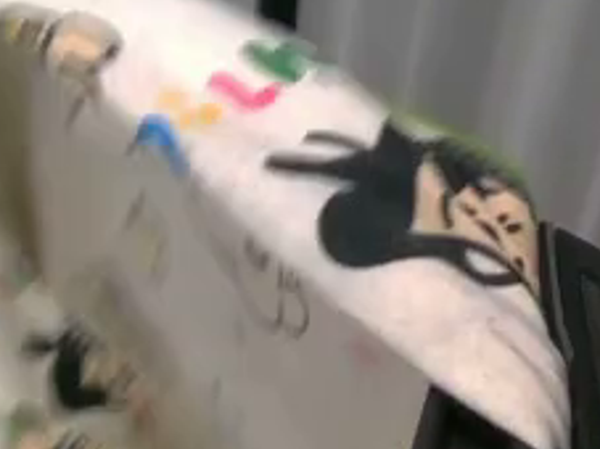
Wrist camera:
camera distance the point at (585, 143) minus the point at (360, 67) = -1 foot
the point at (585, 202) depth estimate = 5 feet
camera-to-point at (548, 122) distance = 5 feet
